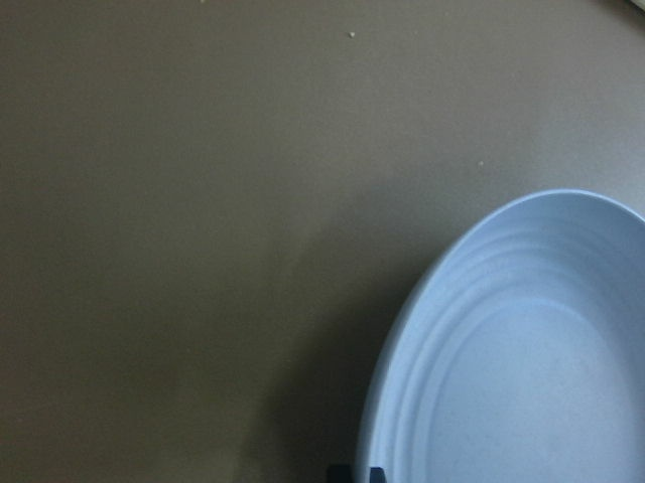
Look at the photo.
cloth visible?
No
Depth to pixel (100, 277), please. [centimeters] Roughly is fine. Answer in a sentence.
It's roughly 16 centimetres from the lens.
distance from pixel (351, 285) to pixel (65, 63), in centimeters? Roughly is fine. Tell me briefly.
13 centimetres or so.
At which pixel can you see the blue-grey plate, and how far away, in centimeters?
(524, 362), 22 centimetres
